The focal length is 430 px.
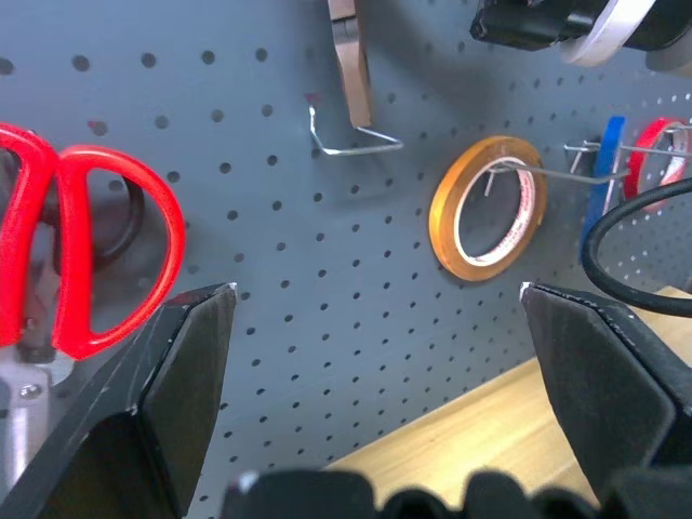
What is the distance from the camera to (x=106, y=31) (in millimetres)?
159

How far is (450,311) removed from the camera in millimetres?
323

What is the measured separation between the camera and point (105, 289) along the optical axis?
0.633 feet

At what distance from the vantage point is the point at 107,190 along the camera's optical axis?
177 millimetres

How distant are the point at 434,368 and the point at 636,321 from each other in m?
0.280

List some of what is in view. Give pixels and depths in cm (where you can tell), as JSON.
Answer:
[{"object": "bare metal hook", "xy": [353, 150], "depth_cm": 22.3}, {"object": "yellow tape ring", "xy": [487, 211]}]

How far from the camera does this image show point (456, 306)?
324 millimetres

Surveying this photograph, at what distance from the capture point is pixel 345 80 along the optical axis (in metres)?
0.191

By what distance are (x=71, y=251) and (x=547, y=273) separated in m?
0.339

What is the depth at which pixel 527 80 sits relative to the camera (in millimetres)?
267

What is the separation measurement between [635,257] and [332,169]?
36.8 cm

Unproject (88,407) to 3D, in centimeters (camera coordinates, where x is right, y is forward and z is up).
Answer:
(-3.7, 6.1, -2.1)

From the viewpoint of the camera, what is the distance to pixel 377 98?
0.223 meters

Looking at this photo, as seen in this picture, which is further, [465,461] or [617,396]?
[465,461]

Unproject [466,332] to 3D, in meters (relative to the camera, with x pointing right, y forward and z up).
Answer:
(0.099, 0.345, -0.057)

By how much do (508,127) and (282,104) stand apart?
0.154 metres

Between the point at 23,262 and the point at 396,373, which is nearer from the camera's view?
the point at 23,262

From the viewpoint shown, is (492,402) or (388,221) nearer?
(388,221)
